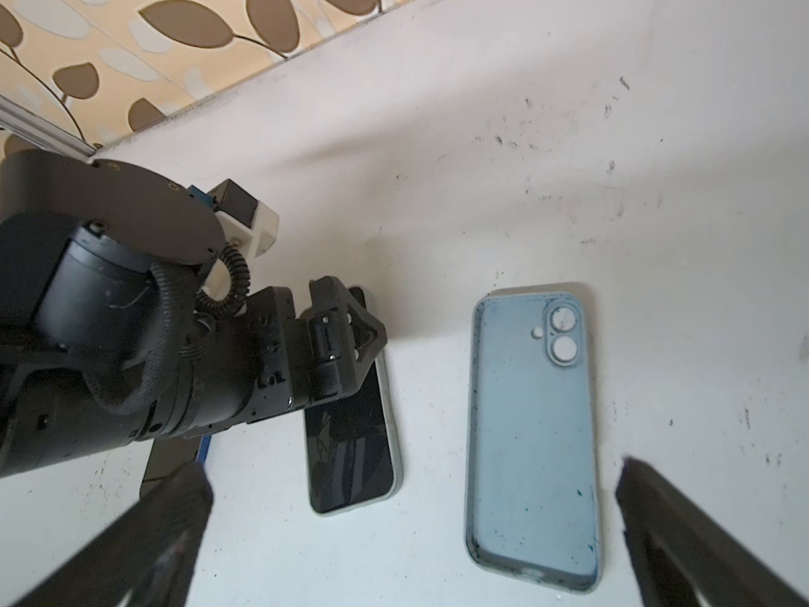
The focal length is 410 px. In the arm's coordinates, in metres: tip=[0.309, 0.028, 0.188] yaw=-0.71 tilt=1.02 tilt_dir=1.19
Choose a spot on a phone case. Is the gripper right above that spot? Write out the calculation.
Phone case: pixel (530, 429)
Spot straight below the gripper: (552, 487)
Gap right in the picture ≈ -0.008 m
Gap up in the picture ≈ 0.029 m
Picture right, in the arm's axes = (cos(yaw), sin(yaw)) = (cos(-0.71), sin(-0.71)) = (0.758, -0.652)
Picture up, in the arm's axes = (-sin(yaw), cos(yaw)) = (0.652, 0.758)
Move = gap right * picture right + gap up * picture up = -0.008 * (0.758, -0.652) + 0.029 * (0.652, 0.758) = (0.013, 0.027) m
New position = tip + move = (0.309, 0.028) + (0.013, 0.027) = (0.322, 0.055) m
Distance to move = sqrt(0.013^2 + 0.027^2) = 0.030 m
Lined up (within 0.02 m)? 0.030 >= 0.02, so no
